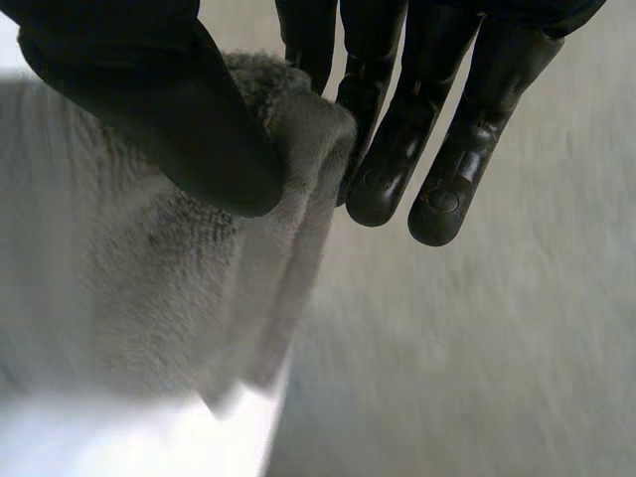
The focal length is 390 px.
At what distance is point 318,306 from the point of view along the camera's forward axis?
0.653 meters

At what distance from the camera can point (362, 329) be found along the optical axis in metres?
0.647

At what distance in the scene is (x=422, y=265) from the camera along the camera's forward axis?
60.5 cm

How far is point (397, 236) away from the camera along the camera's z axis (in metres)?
0.612

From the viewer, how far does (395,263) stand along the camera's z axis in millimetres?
616

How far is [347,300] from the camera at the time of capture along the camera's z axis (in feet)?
2.131

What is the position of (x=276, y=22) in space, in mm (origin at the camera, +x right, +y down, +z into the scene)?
(-52, -295, 539)

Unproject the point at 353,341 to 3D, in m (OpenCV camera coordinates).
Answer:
(0.065, 0.178, 0.658)

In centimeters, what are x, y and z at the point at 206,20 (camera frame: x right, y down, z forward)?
(-15.2, -30.3, 54.7)

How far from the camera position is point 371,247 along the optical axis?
62.1 cm

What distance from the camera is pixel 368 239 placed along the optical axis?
61.9 cm

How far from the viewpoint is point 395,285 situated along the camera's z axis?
62.0 centimetres
